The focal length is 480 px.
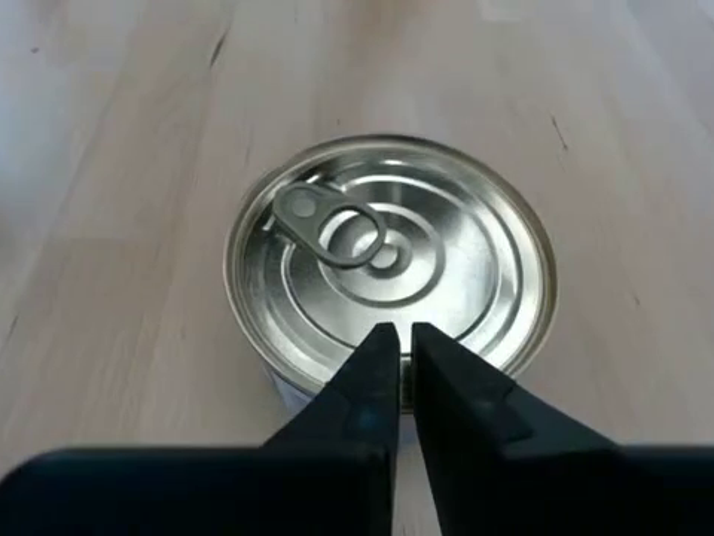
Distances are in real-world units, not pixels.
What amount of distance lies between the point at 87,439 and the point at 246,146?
0.129 meters

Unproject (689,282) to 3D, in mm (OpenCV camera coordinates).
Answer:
(129, 5, 188)

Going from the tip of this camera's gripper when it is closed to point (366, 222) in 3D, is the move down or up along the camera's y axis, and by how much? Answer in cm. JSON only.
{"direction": "up", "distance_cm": 3.0}

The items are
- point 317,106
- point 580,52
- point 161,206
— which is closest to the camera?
point 161,206

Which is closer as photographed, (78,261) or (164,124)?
(78,261)

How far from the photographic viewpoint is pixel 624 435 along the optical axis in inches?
5.99

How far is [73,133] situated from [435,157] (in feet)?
0.541

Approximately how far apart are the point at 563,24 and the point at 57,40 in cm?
27.8

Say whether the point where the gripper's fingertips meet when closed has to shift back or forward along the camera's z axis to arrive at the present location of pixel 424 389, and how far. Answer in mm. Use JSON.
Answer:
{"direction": "back", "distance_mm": 20}

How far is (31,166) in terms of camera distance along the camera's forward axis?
7.74 inches

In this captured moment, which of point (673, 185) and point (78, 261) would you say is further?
point (673, 185)

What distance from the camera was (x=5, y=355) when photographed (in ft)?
0.498

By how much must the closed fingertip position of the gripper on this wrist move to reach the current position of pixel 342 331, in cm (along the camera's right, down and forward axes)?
(-1.3, -0.4, 0.5)

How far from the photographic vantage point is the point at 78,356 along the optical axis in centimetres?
15.3

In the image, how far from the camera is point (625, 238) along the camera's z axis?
0.198 metres

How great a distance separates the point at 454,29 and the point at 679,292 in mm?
184

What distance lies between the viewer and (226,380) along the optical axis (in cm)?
15.3

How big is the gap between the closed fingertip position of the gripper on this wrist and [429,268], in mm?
24

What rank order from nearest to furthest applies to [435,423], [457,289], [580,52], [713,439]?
[435,423] < [457,289] < [713,439] < [580,52]

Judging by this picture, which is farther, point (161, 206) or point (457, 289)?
point (161, 206)

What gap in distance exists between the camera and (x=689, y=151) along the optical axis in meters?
0.229

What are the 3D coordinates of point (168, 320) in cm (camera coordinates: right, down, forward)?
(-6.3, 1.8, 16.3)

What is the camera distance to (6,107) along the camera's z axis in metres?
0.215

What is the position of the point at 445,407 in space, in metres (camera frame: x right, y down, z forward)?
(0.014, 0.022, 0.076)

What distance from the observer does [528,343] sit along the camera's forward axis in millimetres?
112

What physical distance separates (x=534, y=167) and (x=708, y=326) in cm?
9.2

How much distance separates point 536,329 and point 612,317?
0.081m
